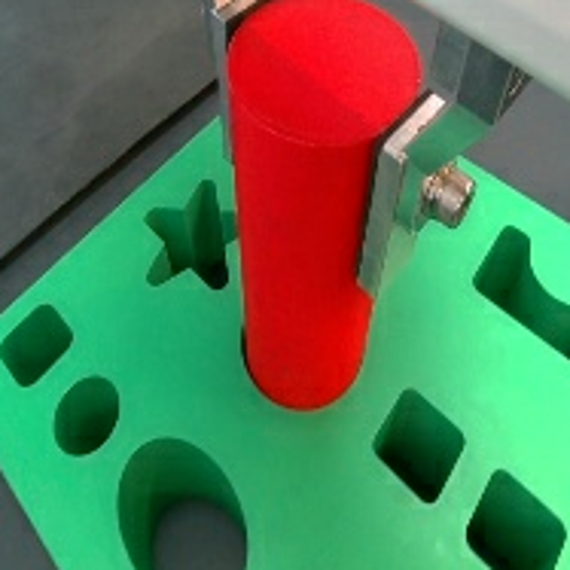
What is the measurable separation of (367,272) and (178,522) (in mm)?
136

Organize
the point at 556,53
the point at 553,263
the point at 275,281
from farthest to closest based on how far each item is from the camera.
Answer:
the point at 553,263, the point at 275,281, the point at 556,53

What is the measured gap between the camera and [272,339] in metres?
0.16

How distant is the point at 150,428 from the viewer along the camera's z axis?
0.19m

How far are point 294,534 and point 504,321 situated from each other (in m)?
0.11

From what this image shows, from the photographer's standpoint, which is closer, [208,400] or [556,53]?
[556,53]

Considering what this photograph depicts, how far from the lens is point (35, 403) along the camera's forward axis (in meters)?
0.19

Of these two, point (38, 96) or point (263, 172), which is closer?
point (263, 172)

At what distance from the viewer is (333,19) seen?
0.438ft

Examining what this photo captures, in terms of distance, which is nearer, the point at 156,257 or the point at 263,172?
the point at 263,172

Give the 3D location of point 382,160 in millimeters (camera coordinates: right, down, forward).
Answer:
(23, -22, 112)

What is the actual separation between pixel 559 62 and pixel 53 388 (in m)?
0.19

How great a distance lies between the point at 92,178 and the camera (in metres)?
0.32

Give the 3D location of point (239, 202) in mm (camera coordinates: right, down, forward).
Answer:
(-14, -18, 142)

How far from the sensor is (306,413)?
186 mm

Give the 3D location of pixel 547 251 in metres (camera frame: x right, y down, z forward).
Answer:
(0.121, -0.012, 0.220)

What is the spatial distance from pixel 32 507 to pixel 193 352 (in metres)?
0.07

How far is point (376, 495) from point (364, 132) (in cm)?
10.2

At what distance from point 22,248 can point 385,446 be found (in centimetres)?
24.1

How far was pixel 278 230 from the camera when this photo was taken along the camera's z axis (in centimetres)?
13.0

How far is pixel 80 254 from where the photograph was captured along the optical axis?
0.23m

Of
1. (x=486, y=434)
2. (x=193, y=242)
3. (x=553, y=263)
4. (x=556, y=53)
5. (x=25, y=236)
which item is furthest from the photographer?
(x=25, y=236)

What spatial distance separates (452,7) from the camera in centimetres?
7.3
